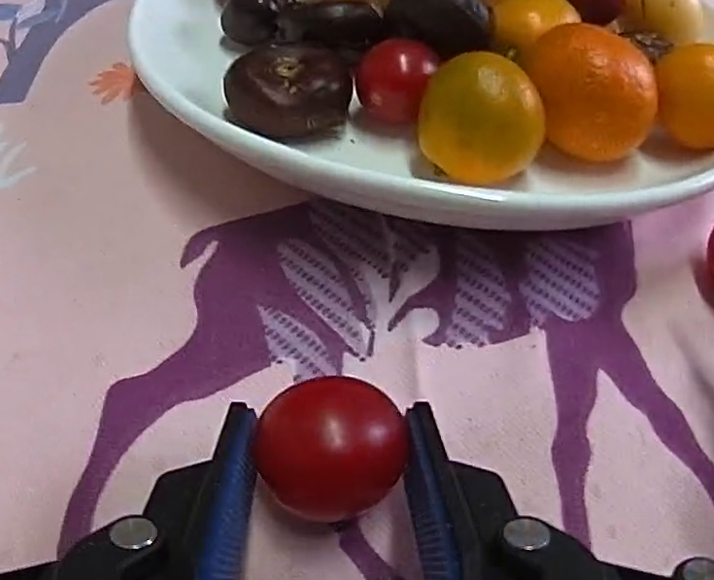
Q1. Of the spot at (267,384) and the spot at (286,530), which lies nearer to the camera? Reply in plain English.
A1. The spot at (286,530) is the nearer one.

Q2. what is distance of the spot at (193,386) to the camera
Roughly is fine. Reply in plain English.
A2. About 14 centimeters.

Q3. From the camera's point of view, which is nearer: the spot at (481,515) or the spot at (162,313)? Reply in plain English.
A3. The spot at (481,515) is closer.

